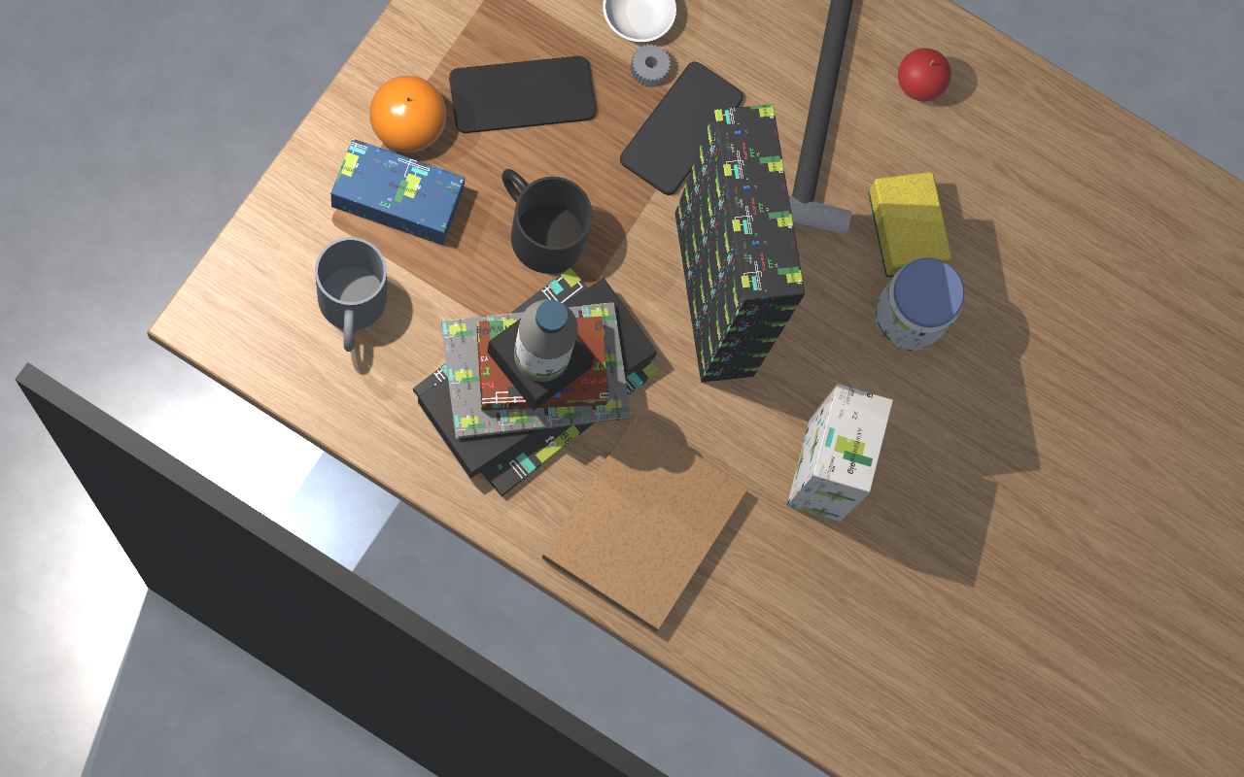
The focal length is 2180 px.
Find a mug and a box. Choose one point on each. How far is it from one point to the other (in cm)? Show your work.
Mug: pixel (351, 286), depth ≈ 234.4 cm
Box: pixel (397, 191), depth ≈ 233.4 cm
Offset across the image ≈ 11.3 cm
Depth offset = 234.4 - 233.4 = 1.0 cm
Distance = √(offset across the image² + depth offset²) = √(11.3² + 1.0²) = 11.3 cm
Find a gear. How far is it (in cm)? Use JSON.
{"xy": [646, 72], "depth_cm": 242.5}
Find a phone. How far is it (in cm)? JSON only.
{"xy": [678, 128], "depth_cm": 242.5}
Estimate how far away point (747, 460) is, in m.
2.34
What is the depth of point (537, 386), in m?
2.21
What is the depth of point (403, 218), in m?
2.33
